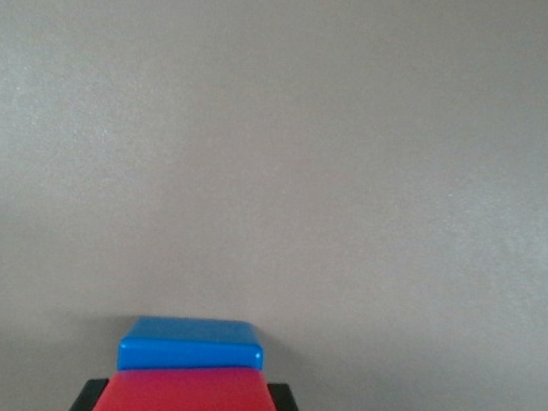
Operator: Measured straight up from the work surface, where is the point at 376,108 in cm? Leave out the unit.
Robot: 0.0
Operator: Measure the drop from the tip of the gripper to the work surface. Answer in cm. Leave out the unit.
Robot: 4.4
